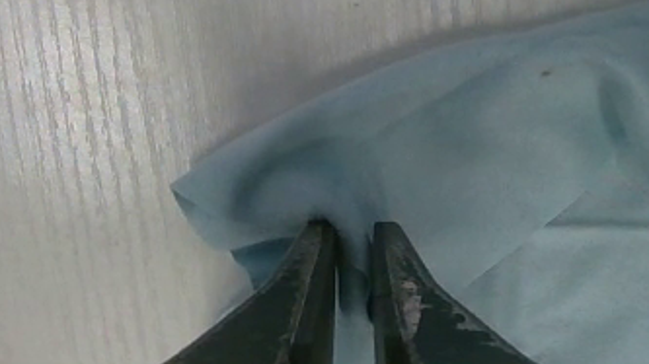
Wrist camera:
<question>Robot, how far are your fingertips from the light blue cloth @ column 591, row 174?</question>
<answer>Approximately 5.0 cm.</answer>
